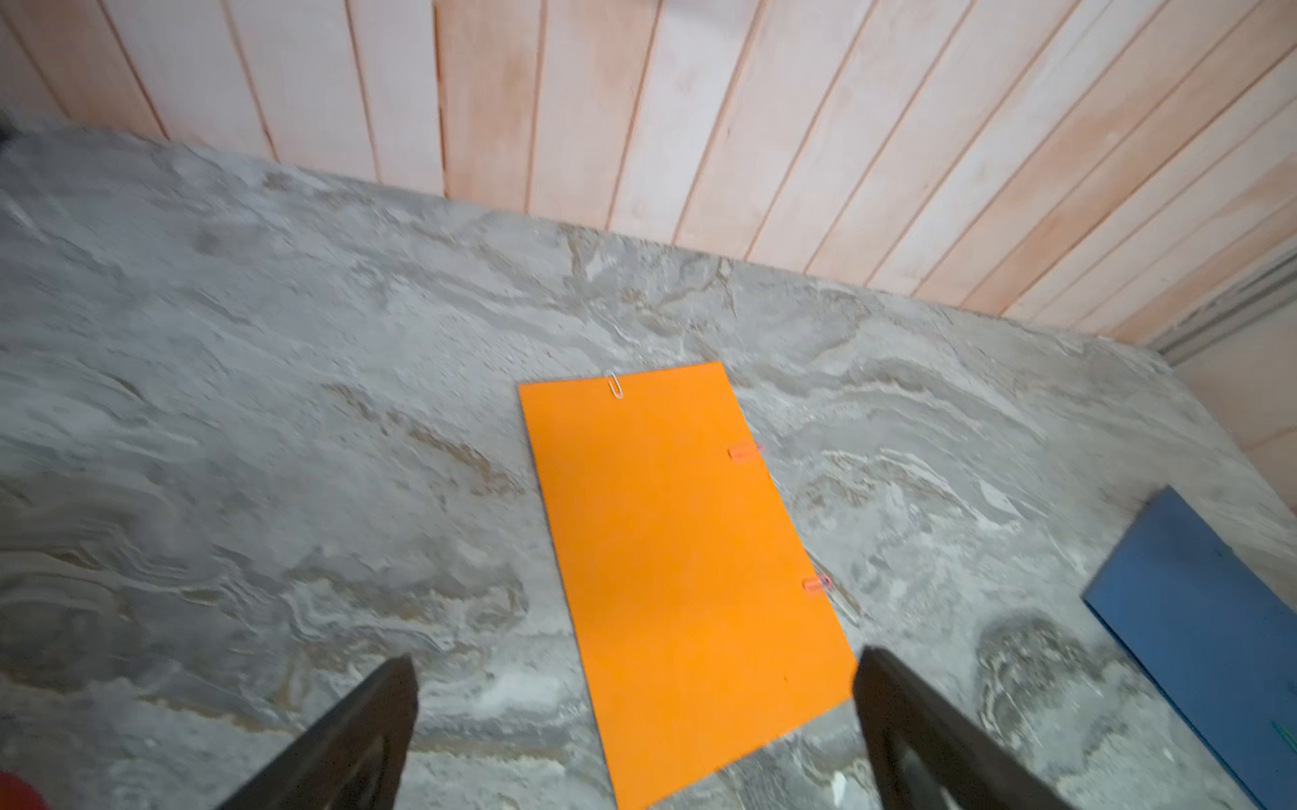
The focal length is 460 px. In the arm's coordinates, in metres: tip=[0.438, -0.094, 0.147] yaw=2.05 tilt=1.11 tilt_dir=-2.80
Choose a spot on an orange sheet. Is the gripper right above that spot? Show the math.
Orange sheet: at (680, 561)
Spot straight below the gripper: (553, 718)
Offset right in the image ~ 0.063 m
Offset up in the image ~ 0.071 m
Image right, in the arm's axes = (cos(yaw), sin(yaw)) = (cos(2.05), sin(2.05)) = (-0.461, 0.887)
Image up, in the arm's axes = (-sin(yaw), cos(yaw)) = (-0.887, -0.461)
Move = offset right * image right + offset up * image up = 0.063 * (-0.461, 0.887) + 0.071 * (-0.887, -0.461) = (-0.092, 0.023) m
Target = tip + move = (0.438, -0.094) + (-0.092, 0.023) = (0.346, -0.071) m
Distance to move = sqrt((-0.092)**2 + 0.023**2) = 0.095 m
Lined up (within 0.02 m)? 0.095 >= 0.02, so no
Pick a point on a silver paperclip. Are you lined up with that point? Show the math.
Silver paperclip: at (615, 384)
Spot straight below the gripper: (553, 718)
Offset right in the image ~ 0.022 m
Offset up in the image ~ 0.181 m
Image right, in the arm's axes = (cos(yaw), sin(yaw)) = (cos(2.05), sin(2.05)) = (-0.461, 0.887)
Image up, in the arm's axes = (-sin(yaw), cos(yaw)) = (-0.887, -0.461)
Move = offset right * image right + offset up * image up = 0.022 * (-0.461, 0.887) + 0.181 * (-0.887, -0.461) = (-0.171, -0.064) m
Target = tip + move = (0.438, -0.094) + (-0.171, -0.064) = (0.267, -0.158) m
Distance to move = sqrt((-0.171)**2 + (-0.064)**2) = 0.183 m
Lined up (within 0.02 m)? 0.183 >= 0.02, so no
